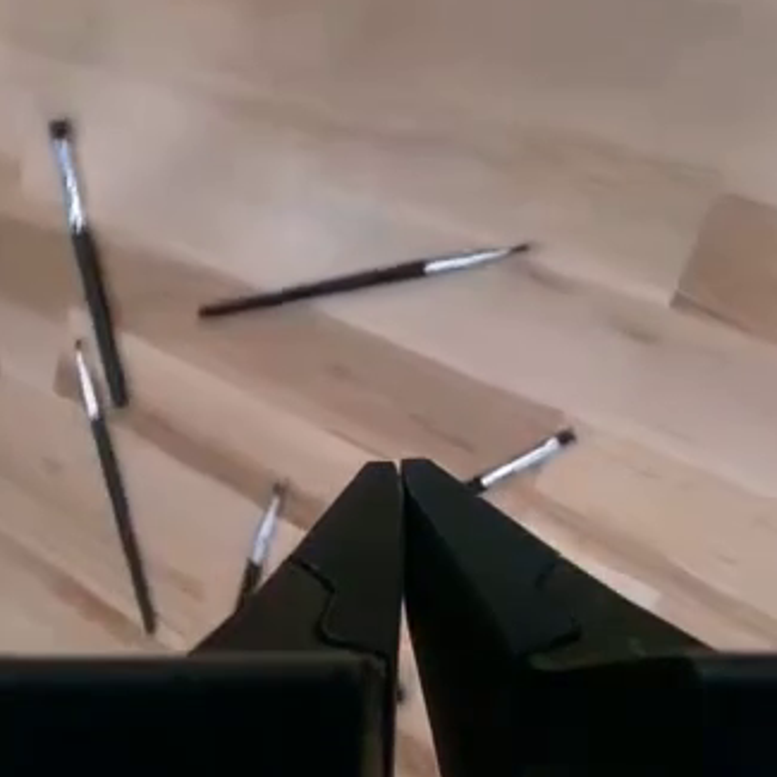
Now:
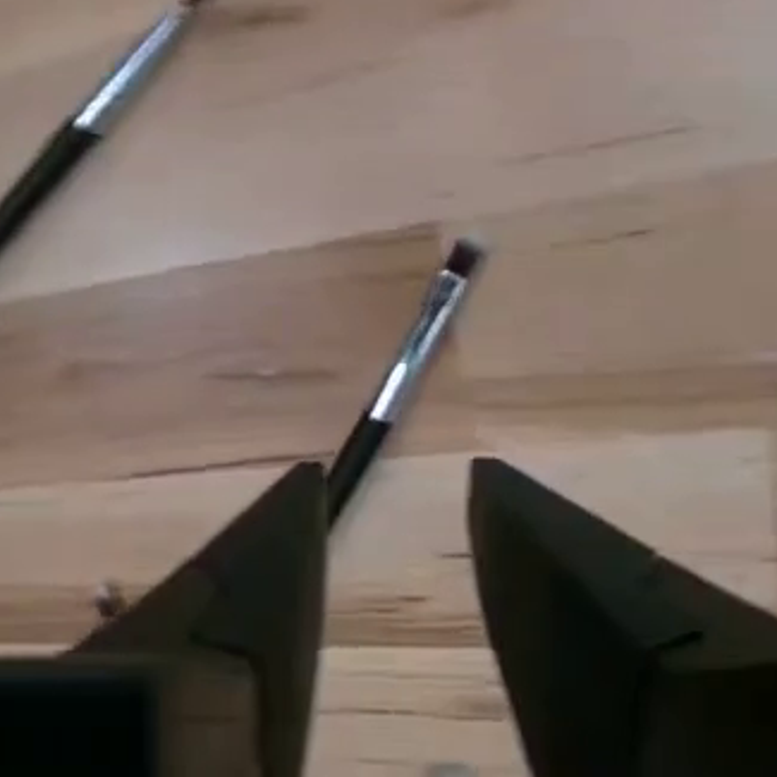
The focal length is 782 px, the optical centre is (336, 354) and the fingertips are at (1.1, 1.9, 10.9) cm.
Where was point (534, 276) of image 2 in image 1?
[593, 464]
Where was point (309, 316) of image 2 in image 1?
[474, 416]
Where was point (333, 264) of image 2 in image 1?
[503, 400]
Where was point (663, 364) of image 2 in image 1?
[630, 537]
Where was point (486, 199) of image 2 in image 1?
[592, 417]
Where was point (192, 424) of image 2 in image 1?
[380, 428]
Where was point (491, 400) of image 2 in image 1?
[542, 507]
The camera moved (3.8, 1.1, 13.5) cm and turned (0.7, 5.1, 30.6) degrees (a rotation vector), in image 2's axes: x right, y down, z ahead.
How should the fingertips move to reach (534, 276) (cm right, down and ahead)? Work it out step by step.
Same point in image 1: (593, 464)
Lens distortion: small
Corrected for the turn = (593, 464) rotated by (-0.7, -5.1, -30.6) degrees = (543, 346)
Parallax in y = 346 - 276 = 70 px
Pixels from centre = 346 - 354 = -8 px
Depth = (focal length * move down - pixels from centre * move ahead) / parallax = (782 * 1.1 - (-8) * 13.5) / 70 = (860.2 - (-108)) / 70 = 968.2 / 70 = 13.8 cm
Right of the camera = (x - centre x) * depth / focal length = (534 - 336) * 13.8 / 782 = 3.5 cm
Down from the camera = (y - centre y) * depth / focal length = (276 - 354) * 13.8 / 782 = -1.4 cm
From the fingertips = (right, down, depth) - fingertips = (3.5, -1.4, 13.8) - (1.1, 1.9, 10.9) = (2.4, -3.3, 2.9) cm
Between the fingers? no
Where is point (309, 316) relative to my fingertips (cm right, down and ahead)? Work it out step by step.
Same point in image 1: (474, 416)
Lens distortion: small
Corrected for the turn = (474, 416) rotated by (-0.7, -5.1, -30.6) degrees = (421, 364)
Parallax in x = 421 - 309 = 112 px
Pixels from centre = 421 - 336 = 85 px
Depth = (focal length * move right - pixels from centre * move ahead) / parallax = (782 * 3.8 - 85 * 13.5) / 112 = (2971.6 - 1147.5) / 112 = 1824.1 / 112 = 16.3 cm
Right of the camera = (x - centre x) * depth / focal length = (309 - 336) * 16.3 / 782 = -0.6 cm
Down from the camera = (y - centre y) * depth / focal length = (316 - 354) * 16.3 / 782 = -0.8 cm
From the fingertips = (right, down, depth) - fingertips = (-0.6, -0.8, 16.3) - (1.1, 1.9, 10.9) = (-1.7, -2.7, 5.4) cm
Between the fingers? no
